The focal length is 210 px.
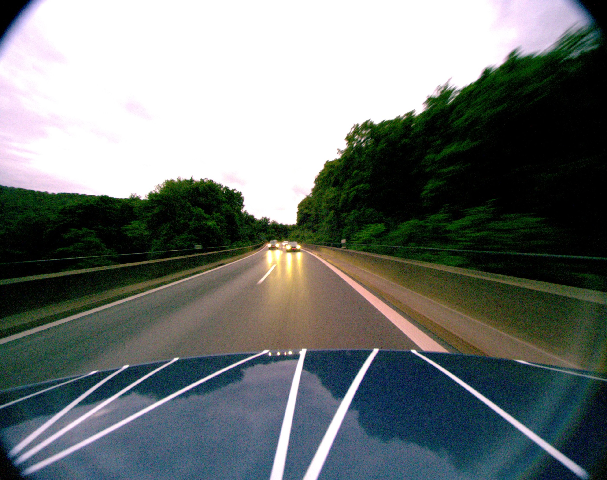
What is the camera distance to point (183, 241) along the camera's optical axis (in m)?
48.7

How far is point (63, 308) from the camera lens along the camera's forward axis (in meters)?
5.49

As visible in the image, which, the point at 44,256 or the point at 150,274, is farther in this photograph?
the point at 44,256

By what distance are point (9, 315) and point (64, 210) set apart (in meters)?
96.8

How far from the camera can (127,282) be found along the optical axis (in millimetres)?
7522

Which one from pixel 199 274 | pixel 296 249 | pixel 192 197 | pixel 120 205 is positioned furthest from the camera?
pixel 120 205

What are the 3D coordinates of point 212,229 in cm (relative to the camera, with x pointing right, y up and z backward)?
(-2400, 337, -5561)

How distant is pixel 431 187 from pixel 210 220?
46.3 metres

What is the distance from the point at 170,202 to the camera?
6008 centimetres

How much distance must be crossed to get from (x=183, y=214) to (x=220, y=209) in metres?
10.4

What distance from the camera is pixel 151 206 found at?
58.8m

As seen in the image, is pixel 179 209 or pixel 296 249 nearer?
pixel 296 249

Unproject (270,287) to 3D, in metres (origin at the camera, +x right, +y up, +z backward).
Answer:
(-1.26, -1.64, -7.81)

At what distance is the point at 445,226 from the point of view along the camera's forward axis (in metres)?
22.3

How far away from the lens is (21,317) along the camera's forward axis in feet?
15.3

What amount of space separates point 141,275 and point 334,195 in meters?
54.6

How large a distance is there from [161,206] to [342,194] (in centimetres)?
4753

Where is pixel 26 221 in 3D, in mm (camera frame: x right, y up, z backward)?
(-90386, 6771, -69177)

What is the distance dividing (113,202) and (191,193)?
139ft

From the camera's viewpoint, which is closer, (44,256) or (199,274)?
(199,274)

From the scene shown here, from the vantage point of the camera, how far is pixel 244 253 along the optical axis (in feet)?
83.1

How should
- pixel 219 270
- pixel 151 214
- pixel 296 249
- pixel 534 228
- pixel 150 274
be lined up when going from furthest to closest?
1. pixel 151 214
2. pixel 296 249
3. pixel 534 228
4. pixel 219 270
5. pixel 150 274

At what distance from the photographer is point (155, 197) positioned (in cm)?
5804
